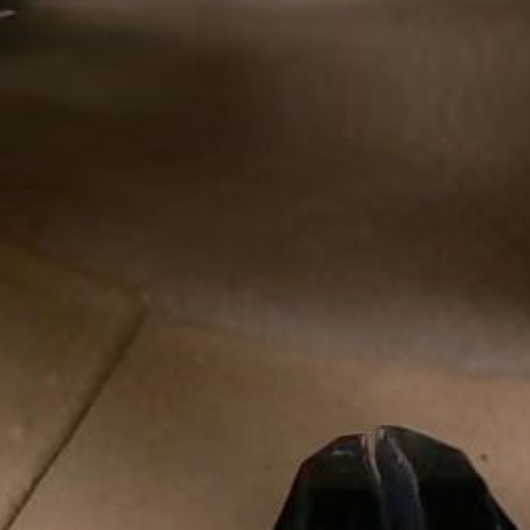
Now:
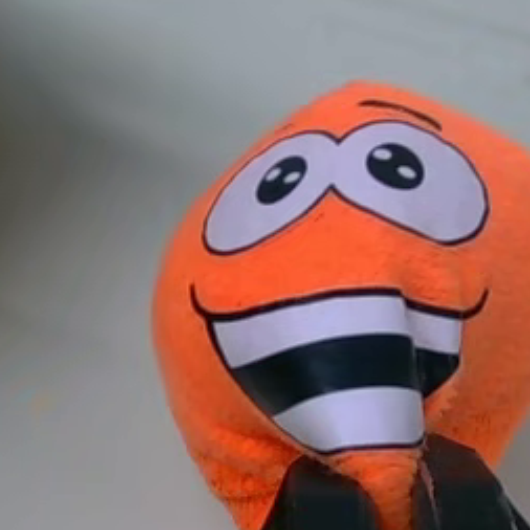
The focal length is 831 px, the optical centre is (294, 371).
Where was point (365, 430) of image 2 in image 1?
moved
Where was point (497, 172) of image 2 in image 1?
out of view
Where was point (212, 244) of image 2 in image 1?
out of view
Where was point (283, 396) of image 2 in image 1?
moved
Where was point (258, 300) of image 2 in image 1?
out of view
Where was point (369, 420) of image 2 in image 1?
moved
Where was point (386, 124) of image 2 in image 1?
out of view
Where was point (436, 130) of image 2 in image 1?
out of view
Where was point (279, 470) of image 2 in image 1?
on the gripper
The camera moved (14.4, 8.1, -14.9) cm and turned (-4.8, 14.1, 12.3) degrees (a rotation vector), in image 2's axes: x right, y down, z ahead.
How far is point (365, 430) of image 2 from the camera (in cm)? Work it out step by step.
Same point in image 1: it moved, so can't triangulate
Estimated depth ≈ 8.7 cm
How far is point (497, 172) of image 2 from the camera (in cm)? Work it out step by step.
Same point in image 1: out of view, so can't triangulate
Estimated depth ≈ 11.3 cm
